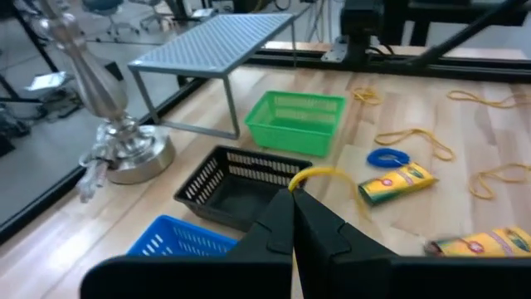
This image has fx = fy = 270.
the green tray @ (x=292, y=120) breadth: 16.1 centimeters
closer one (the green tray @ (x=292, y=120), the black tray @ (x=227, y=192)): the black tray
